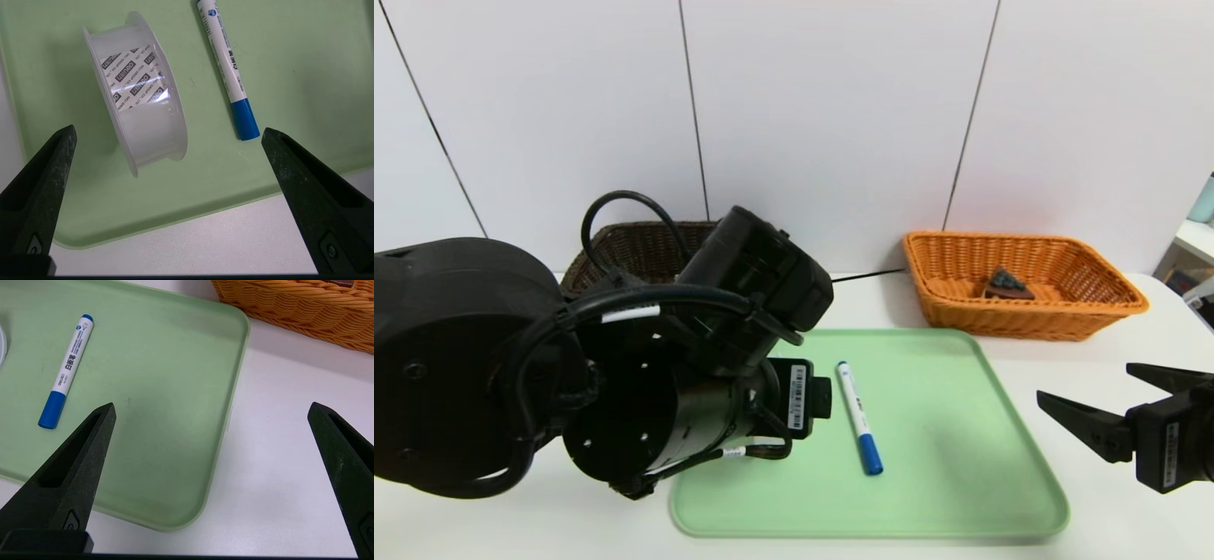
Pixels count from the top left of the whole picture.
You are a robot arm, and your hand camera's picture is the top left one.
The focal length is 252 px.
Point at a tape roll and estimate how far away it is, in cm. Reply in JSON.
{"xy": [138, 113], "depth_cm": 13.2}
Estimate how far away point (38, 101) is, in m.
0.219
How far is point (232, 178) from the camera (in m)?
0.246
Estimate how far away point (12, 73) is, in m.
0.218
